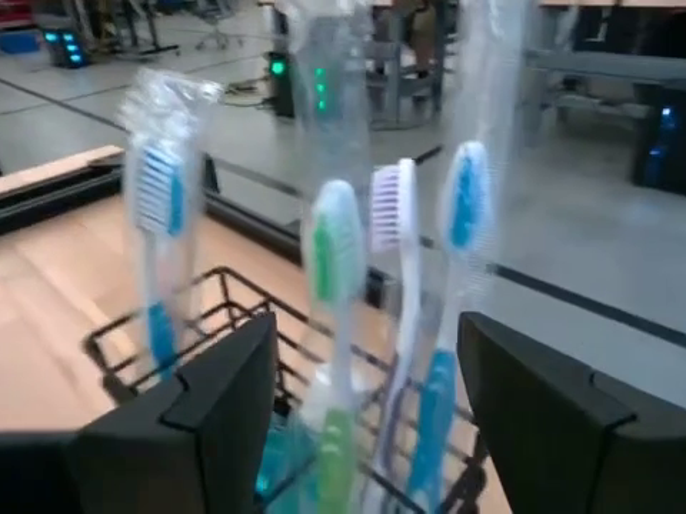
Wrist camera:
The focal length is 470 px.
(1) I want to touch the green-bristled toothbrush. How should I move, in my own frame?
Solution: left 0.009 m, up 0.017 m, forward 0.007 m
